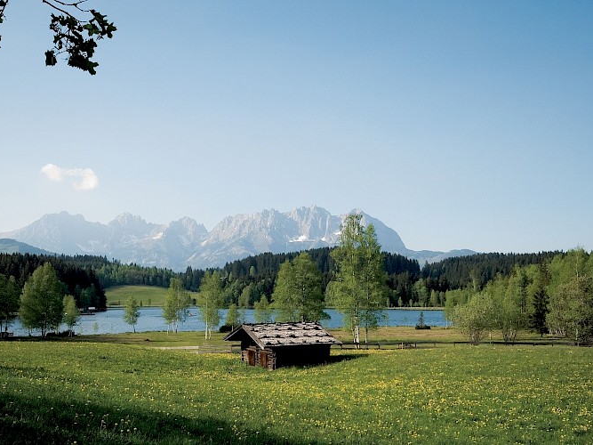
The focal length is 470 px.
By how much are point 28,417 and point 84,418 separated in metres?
1.75

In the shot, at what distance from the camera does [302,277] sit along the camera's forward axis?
72.1m

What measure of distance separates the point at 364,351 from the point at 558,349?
2017 cm

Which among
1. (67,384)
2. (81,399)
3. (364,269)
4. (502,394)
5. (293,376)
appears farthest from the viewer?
(364,269)

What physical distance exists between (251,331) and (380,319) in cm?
2384

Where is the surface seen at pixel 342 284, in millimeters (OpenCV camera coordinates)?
(6212, 8578, 65279)

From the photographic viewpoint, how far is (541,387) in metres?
29.7

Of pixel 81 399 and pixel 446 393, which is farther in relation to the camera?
pixel 446 393

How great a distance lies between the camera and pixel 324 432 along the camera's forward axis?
17.3 meters

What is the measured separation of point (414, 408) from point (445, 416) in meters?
2.30

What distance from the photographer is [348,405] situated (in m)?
24.2

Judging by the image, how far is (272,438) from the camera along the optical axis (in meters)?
14.9

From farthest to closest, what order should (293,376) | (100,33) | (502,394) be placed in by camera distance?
(293,376) > (502,394) > (100,33)

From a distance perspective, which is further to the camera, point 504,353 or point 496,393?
point 504,353

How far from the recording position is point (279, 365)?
4524cm

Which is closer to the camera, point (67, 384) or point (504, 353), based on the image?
point (67, 384)

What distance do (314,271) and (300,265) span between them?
258cm

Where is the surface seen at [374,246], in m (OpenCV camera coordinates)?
(10.85, 3.37, 67.20)

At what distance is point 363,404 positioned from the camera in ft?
81.4

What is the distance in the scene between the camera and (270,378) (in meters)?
38.7

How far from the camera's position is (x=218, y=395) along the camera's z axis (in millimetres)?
24459

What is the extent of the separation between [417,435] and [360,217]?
51.5m

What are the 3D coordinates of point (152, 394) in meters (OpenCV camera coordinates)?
(-7.19, 8.59, 22.58)
